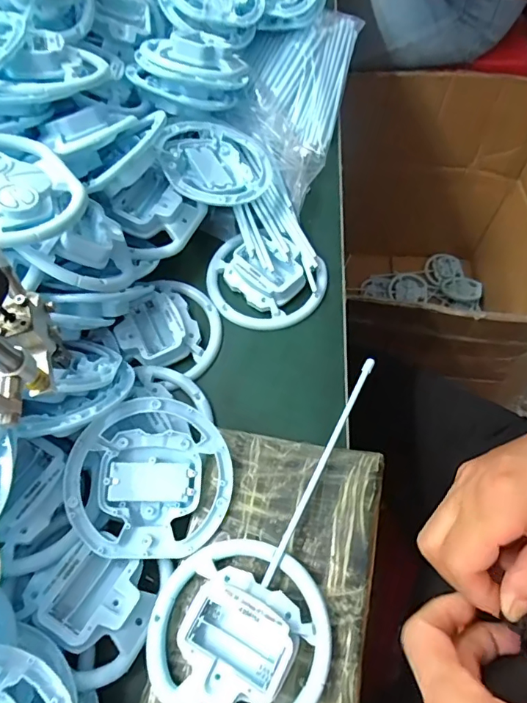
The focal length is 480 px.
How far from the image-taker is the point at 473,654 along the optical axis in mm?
240

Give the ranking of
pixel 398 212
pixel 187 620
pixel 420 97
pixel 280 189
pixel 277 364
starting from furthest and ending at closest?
1. pixel 398 212
2. pixel 420 97
3. pixel 280 189
4. pixel 277 364
5. pixel 187 620

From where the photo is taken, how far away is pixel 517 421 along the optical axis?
1.708 feet

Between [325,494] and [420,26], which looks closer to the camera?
[325,494]

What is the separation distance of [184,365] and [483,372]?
0.638 m

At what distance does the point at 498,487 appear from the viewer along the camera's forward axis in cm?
23.3

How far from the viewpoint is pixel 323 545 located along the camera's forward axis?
310mm

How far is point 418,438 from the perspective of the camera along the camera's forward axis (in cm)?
51.1

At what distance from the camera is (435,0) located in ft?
2.697

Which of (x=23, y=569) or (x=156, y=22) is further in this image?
(x=156, y=22)

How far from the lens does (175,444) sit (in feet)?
1.083

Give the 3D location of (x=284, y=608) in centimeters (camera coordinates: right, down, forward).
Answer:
(1.2, 14.9, 27.8)

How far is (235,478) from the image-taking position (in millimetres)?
331

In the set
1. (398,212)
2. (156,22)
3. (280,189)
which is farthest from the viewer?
(398,212)

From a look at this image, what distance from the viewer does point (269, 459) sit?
1.102ft

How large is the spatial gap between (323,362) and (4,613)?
26.9 cm

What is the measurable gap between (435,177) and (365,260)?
1.048 feet

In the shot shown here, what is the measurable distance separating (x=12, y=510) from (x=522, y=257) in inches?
44.02

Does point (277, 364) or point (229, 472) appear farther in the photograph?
point (277, 364)

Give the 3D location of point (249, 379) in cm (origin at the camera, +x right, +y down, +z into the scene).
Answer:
(-1.1, 2.2, 38.8)

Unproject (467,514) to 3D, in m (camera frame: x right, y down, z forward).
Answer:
(0.102, 0.081, 0.240)

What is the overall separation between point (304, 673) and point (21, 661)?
15.4 centimetres

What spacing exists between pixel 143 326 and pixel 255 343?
0.309 feet
